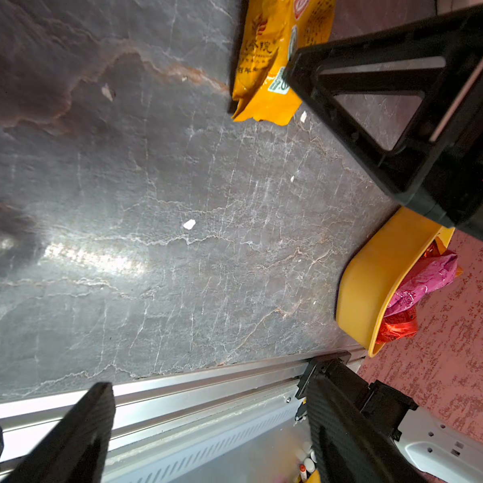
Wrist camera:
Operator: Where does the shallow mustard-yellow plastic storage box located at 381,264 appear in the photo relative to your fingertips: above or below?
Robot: above
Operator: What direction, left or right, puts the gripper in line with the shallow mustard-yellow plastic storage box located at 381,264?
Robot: right
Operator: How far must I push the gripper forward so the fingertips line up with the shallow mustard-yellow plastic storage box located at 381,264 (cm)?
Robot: 23.2
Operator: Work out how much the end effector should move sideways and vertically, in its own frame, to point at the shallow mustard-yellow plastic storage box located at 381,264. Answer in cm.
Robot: right: 21.8, down: 9.4
